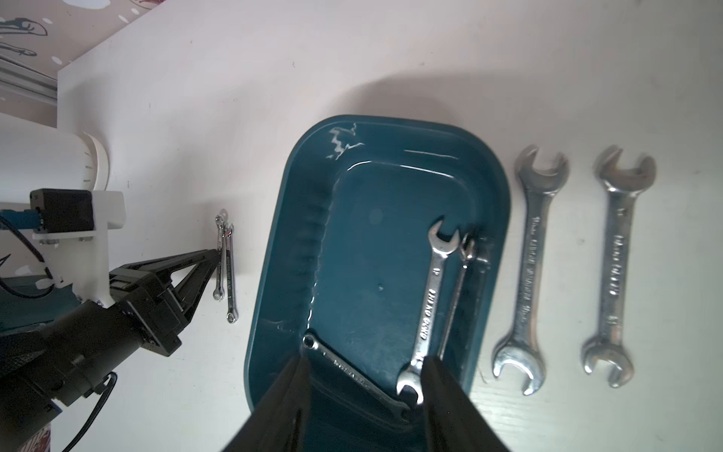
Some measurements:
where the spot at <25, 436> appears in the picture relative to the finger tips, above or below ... below
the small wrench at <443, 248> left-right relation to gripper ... right
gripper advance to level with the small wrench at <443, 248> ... 12 cm
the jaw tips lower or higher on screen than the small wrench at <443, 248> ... lower
